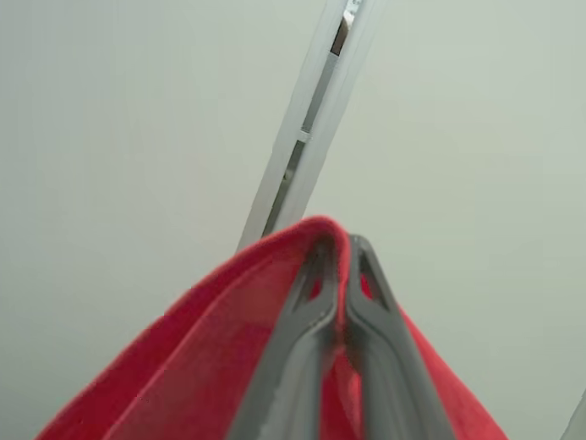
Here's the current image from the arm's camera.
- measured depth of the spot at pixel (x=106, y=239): 600 mm
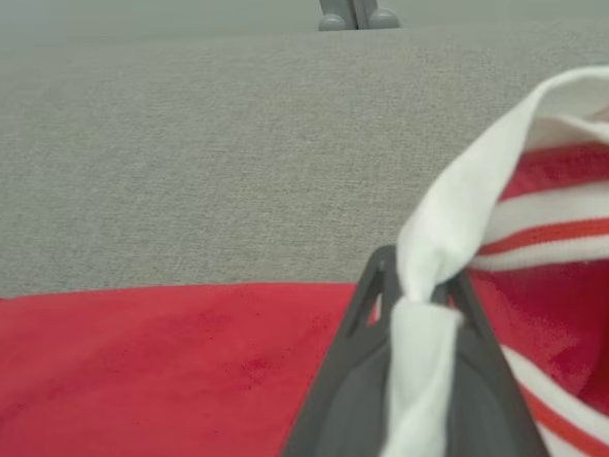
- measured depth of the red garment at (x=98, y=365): 225 mm
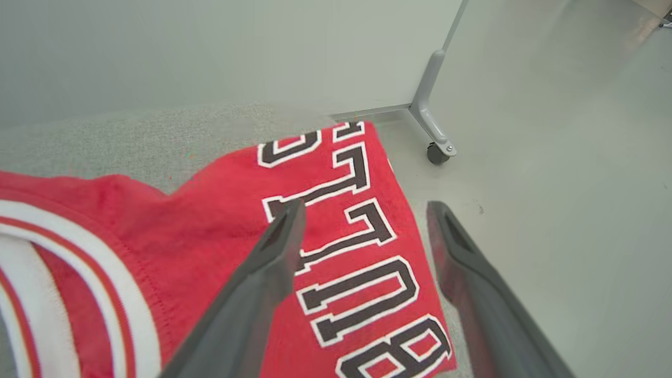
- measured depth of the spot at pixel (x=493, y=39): 1459 mm
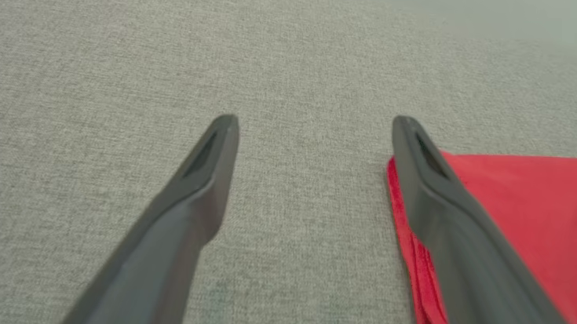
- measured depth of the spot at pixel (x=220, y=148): 92 mm
